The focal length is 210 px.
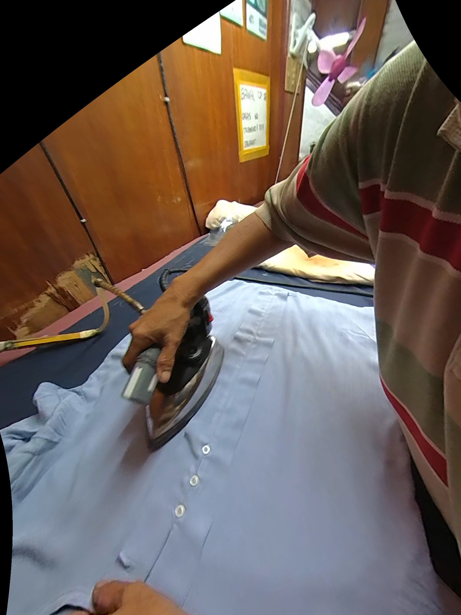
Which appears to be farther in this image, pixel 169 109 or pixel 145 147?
pixel 169 109

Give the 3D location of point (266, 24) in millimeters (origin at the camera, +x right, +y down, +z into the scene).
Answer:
(169, -1309, 973)

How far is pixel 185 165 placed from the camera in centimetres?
75.9

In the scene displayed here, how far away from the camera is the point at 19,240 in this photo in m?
0.458

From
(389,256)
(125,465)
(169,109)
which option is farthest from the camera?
(169,109)

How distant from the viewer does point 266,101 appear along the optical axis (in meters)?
1.149

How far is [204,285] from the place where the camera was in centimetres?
29.5

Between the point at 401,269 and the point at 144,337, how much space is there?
277mm

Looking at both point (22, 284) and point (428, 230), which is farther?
point (22, 284)

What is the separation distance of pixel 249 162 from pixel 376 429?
1.291 m

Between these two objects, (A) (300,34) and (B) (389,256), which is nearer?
(B) (389,256)

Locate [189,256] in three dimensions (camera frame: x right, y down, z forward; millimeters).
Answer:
(-153, -190, 785)

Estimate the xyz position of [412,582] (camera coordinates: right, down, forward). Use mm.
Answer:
(164, 248, 189)

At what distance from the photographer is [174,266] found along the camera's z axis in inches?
29.03

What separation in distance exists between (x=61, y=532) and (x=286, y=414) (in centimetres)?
30.1

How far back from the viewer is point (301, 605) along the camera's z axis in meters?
0.188

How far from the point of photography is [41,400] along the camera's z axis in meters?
0.322

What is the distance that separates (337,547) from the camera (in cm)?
21.3

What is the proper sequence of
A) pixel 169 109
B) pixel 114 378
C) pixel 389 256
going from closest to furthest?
pixel 389 256, pixel 114 378, pixel 169 109

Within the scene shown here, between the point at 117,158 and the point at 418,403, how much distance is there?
68.2 cm

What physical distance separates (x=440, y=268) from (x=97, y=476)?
1.421ft

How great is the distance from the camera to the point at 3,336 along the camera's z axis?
475 millimetres

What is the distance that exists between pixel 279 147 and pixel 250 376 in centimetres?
147.3
